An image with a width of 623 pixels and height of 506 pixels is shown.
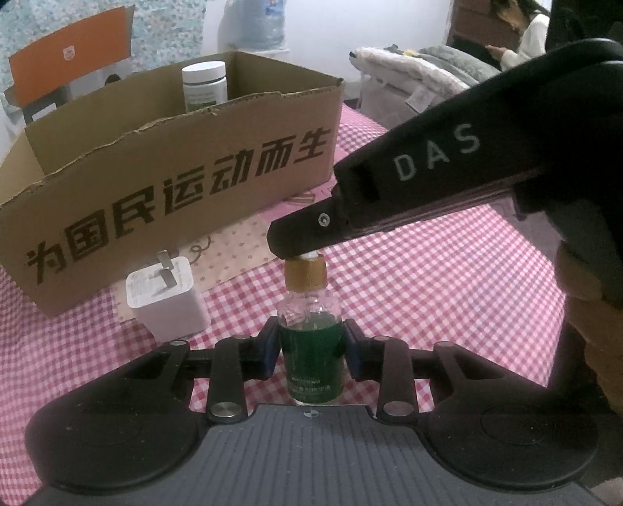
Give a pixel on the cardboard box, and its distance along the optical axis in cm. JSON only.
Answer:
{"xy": [217, 183], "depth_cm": 20.1}

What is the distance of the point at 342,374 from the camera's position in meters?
0.127

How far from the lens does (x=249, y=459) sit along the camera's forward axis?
0.152 feet

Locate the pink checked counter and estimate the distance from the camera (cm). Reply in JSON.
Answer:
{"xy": [428, 296], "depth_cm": 20.3}

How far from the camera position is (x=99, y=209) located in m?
0.146

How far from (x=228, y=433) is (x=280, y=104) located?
0.642 feet

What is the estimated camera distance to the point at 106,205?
149 mm

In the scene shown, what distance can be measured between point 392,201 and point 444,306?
0.166 m

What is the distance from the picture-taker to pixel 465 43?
3.049 ft

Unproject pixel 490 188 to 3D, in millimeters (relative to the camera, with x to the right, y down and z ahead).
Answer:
(34, -13, 48)

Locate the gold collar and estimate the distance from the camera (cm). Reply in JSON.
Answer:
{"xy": [305, 274], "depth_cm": 12.3}

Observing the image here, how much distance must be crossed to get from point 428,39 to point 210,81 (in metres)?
2.803

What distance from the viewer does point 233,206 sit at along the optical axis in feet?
0.743

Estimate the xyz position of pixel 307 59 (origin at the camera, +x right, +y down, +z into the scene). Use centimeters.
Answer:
(-3.5, -133.3, 164.2)

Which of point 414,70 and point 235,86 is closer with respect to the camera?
point 235,86

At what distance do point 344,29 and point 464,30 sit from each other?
1.367 meters

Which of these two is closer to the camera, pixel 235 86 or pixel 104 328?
pixel 104 328

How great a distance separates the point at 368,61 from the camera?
58.3 centimetres

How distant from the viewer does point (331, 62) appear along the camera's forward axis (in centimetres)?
175.0

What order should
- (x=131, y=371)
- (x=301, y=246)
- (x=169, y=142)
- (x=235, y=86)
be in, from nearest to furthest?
(x=131, y=371) < (x=301, y=246) < (x=169, y=142) < (x=235, y=86)

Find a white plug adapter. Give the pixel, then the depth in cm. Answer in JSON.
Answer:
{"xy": [165, 297], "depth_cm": 13.9}
